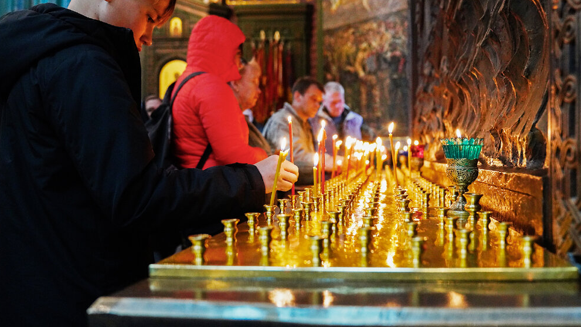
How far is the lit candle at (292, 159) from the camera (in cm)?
196.0
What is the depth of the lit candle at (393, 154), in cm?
275.6
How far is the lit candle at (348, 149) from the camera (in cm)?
286.1
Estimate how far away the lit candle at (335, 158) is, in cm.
337.9
